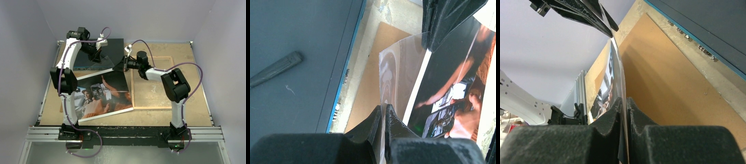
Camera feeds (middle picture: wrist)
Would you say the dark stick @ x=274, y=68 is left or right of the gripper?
Left.

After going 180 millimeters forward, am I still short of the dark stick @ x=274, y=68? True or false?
False.

